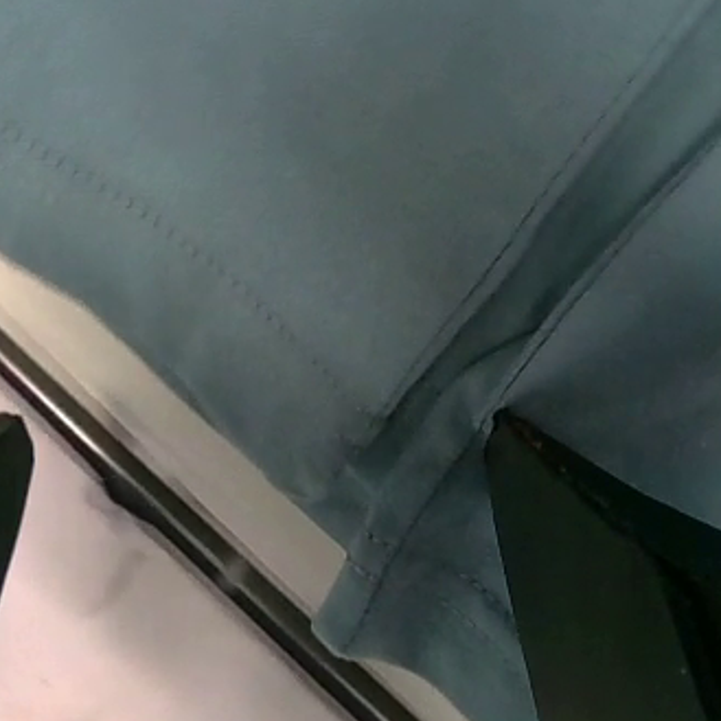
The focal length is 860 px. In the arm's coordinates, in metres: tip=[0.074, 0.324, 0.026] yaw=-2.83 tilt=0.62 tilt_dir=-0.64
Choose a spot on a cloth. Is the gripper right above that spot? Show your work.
Cloth: pixel (321, 86)
Where the gripper would land: (263, 431)
Gap right in the picture ≈ 0.006 m
Gap up in the picture ≈ 0.059 m
Picture right, in the arm's axes = (cos(yaw), sin(yaw)) = (cos(-2.83), sin(-2.83)) = (-0.952, -0.307)
Picture up, in the arm's axes = (-sin(yaw), cos(yaw)) = (0.307, -0.952)
Move = gap right × picture right + gap up × picture up = 0.006 × (-0.952, -0.307) + 0.059 × (0.307, -0.952) = (0.012, -0.058) m
Target = tip + move = (0.074, 0.324) + (0.012, -0.058) = (0.086, 0.266) m
Distance to move = √(0.012² + (-0.058)²) = 0.059 m
Lined up (within 0.02 m)? 0.059 ≥ 0.02, so no
